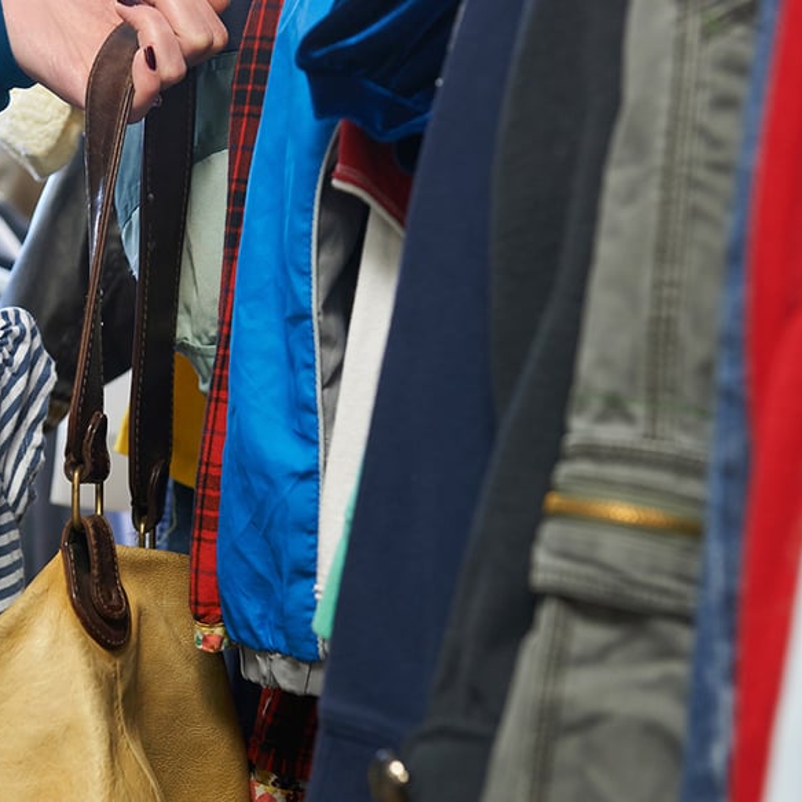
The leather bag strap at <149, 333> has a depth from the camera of 99.5 cm.
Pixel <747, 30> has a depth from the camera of 59.7 cm.
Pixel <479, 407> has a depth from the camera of 68.0 cm.
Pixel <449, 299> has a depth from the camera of 68.6 cm.
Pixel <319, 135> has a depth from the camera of 85.1 cm.
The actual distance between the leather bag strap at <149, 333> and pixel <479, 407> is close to 34.7 cm.
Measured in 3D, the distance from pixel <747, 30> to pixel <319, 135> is 28.6 cm.
